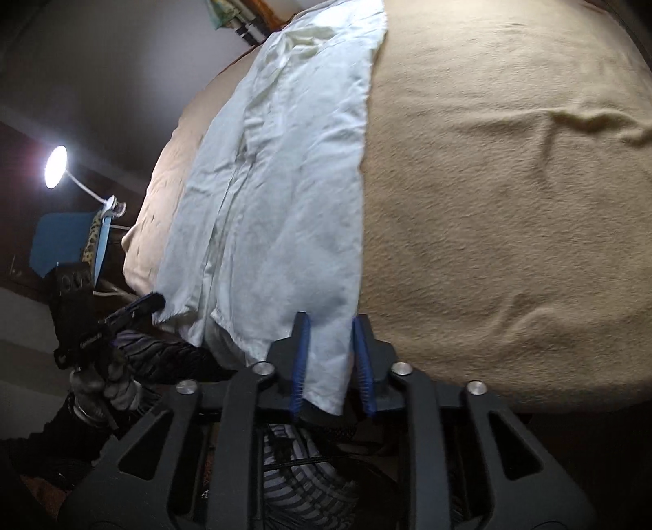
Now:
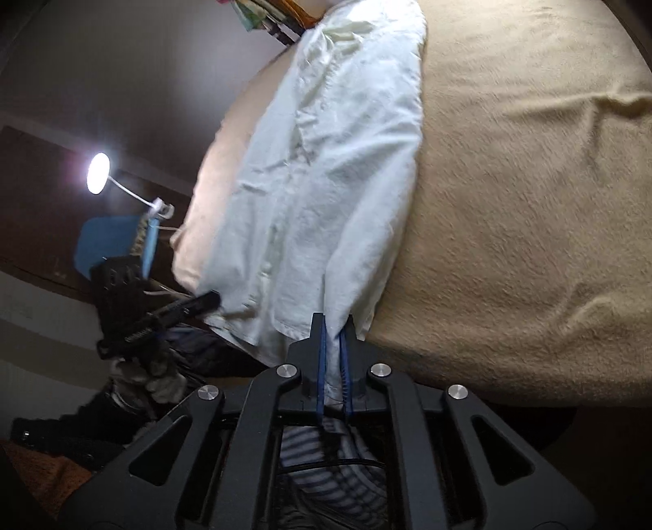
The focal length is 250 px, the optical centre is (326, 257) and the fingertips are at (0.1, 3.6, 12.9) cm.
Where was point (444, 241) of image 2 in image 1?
[376, 249]
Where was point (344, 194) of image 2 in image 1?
[281, 199]
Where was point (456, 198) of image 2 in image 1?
[392, 207]
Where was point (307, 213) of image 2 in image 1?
[245, 219]
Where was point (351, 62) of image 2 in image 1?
[306, 66]
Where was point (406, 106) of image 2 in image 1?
[350, 113]
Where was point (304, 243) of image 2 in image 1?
[241, 249]
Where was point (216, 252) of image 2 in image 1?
[164, 254]
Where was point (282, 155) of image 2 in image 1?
[229, 158]
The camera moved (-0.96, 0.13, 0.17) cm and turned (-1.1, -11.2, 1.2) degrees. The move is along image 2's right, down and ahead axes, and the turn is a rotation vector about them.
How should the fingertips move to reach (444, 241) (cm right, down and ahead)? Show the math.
In image 1: (376, 249)
Lens distortion: too large to triangulate
Depth by eye ≈ 11.6 cm
Right of the camera ≈ 5.9 cm
Down from the camera ≈ -0.8 cm
From the fingertips = (right, down, depth) - fingertips = (5.9, -0.8, 11.6) - (0.1, 3.6, 12.9) = (5.8, -4.4, -1.3) cm
Between the fingers? no
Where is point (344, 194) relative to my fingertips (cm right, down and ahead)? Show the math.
In image 1: (281, 199)
Lens distortion: too large to triangulate
Depth by eye ≈ 14.9 cm
Right of the camera = (x - centre x) × depth / focal length = (344 - 326) × 14.9 / 250 = 1.1 cm
Down from the camera = (y - centre y) × depth / focal length = (194 - 257) × 14.9 / 250 = -3.8 cm
From the fingertips = (right, down, depth) - fingertips = (1.1, -3.8, 14.9) - (0.1, 3.6, 12.9) = (1.0, -7.4, 2.0) cm
Between the fingers? no
